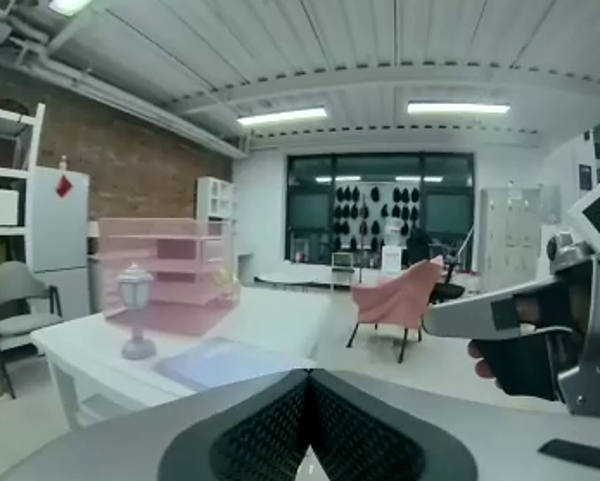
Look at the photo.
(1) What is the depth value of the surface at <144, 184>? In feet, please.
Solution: 10.7
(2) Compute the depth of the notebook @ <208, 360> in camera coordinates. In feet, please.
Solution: 1.5
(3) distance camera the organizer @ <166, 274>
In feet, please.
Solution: 2.0
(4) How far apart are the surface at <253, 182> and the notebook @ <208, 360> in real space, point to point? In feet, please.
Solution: 16.0
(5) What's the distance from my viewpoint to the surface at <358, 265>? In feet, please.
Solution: 15.2
